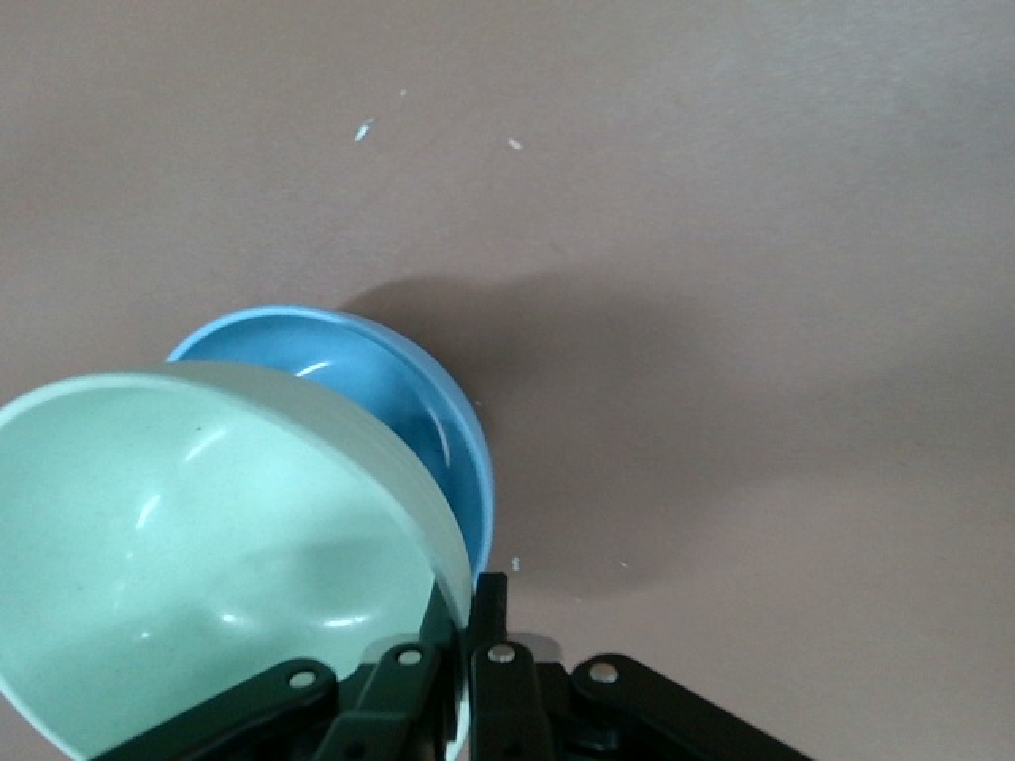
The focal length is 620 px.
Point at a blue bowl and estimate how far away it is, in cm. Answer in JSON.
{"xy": [416, 416], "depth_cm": 23.1}
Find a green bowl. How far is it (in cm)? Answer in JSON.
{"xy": [206, 539], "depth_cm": 18.1}
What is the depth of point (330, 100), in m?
0.228
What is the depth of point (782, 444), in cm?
22.8
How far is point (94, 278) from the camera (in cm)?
26.2
